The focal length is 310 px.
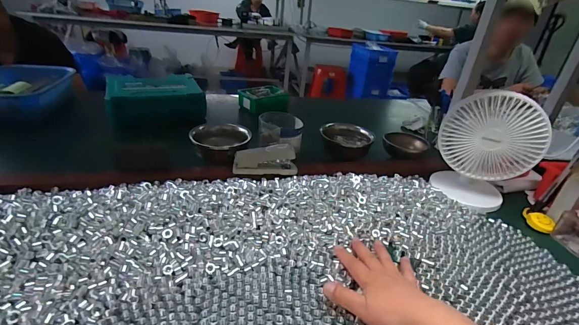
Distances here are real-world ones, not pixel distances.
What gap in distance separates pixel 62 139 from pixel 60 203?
749 millimetres

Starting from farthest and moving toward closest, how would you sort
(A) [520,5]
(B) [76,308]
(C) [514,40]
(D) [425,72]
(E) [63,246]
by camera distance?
(D) [425,72] → (C) [514,40] → (A) [520,5] → (E) [63,246] → (B) [76,308]

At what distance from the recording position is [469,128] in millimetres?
561

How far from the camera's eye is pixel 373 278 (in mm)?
377

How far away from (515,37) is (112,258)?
1637 millimetres

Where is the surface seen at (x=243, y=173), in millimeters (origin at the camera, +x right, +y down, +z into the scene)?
(-89, 21, 607)

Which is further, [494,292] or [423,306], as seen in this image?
[494,292]

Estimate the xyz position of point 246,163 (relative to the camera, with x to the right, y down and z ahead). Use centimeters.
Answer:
(-8.3, 0.1, 60.3)

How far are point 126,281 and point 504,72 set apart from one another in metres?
1.696

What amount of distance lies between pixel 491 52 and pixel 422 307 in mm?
1422

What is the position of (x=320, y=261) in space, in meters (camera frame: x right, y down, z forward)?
(0.044, 0.140, 0.440)

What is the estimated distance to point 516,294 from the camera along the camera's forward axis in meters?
0.416

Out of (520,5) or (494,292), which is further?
(520,5)

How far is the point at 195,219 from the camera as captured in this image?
44.9 cm

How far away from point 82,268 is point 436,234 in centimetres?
51.5

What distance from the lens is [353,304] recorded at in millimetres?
342

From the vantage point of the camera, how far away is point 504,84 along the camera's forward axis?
1.463 meters

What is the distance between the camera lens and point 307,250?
17.81 inches

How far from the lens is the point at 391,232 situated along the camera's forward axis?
19.67 inches

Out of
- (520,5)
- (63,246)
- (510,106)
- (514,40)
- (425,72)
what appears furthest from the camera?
(425,72)

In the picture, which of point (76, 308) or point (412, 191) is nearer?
point (76, 308)

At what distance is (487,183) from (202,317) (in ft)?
2.006

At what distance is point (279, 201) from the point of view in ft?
1.594
